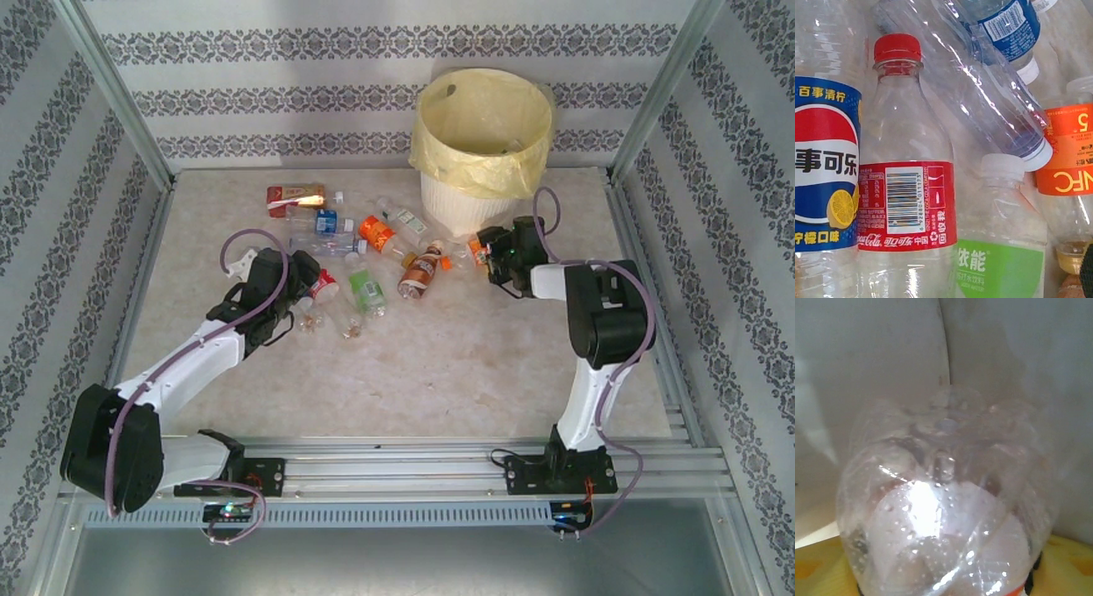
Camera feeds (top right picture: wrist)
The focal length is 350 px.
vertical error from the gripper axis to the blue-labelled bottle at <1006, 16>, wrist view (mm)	up: 35
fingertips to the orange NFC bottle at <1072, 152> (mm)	237
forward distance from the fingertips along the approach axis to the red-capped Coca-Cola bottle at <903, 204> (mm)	73
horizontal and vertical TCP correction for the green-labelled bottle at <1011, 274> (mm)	right: 63, then down: 106
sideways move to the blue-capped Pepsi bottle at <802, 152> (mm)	left: 48
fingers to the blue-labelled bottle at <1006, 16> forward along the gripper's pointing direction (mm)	198
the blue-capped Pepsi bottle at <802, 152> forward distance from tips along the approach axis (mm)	62
